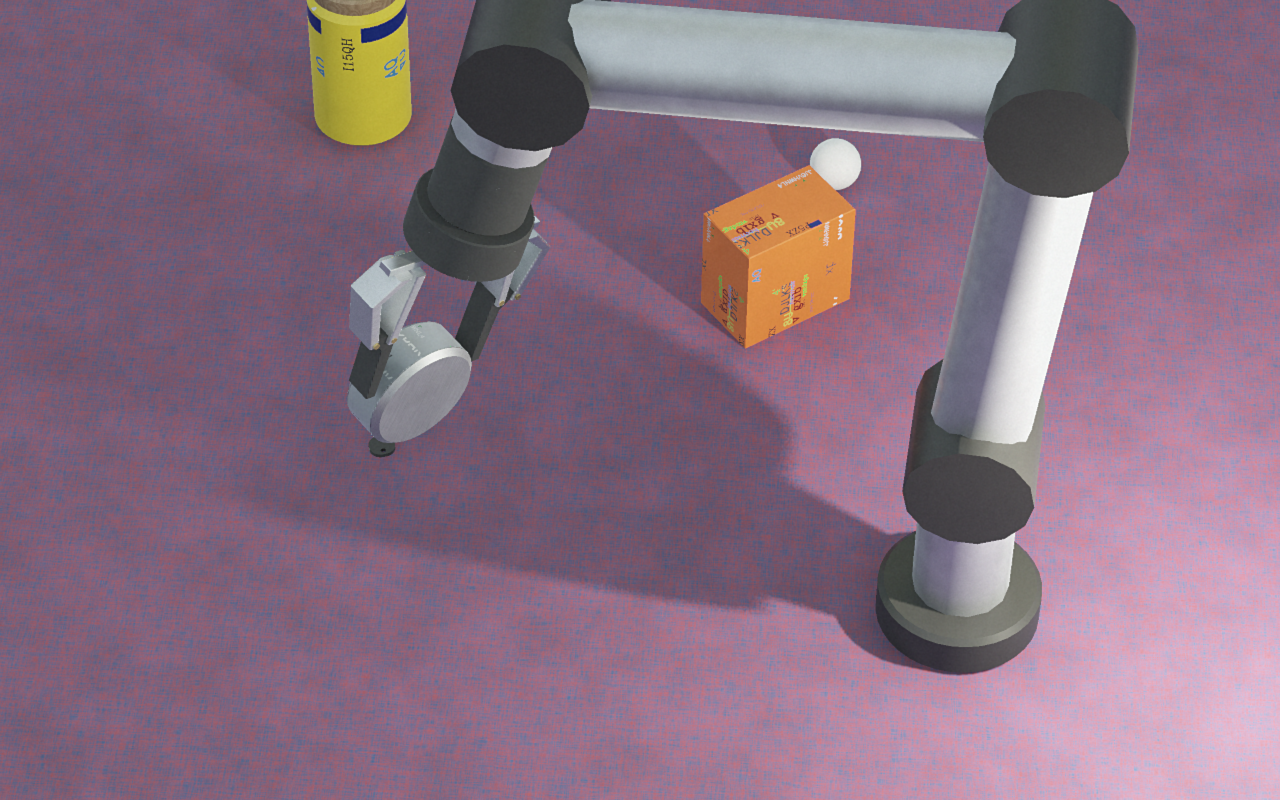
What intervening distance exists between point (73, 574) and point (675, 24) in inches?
25.42

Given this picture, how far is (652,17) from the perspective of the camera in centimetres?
231.3

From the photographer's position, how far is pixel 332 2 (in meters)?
2.854

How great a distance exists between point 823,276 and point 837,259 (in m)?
0.017

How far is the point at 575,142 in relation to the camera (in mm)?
2964

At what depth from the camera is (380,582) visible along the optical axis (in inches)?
104.06

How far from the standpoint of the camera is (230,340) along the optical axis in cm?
280.8

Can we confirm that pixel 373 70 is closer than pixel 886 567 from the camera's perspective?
No

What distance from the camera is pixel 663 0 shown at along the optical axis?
121.46 inches

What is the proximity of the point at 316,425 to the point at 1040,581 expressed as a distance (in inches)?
21.41

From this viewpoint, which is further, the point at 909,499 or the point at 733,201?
the point at 733,201

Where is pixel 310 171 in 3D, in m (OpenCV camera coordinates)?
(-0.257, -0.179, 2.938)

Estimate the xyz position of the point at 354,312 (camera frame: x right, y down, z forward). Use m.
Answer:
(-0.186, -0.057, 2.443)

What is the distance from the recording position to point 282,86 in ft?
9.865

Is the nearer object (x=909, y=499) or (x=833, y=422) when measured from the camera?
(x=909, y=499)

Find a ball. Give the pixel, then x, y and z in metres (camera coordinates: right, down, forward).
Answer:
(836,162), at (0.152, -0.183, 2.900)

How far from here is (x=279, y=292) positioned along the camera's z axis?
9.330 ft

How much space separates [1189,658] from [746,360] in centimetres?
41.6
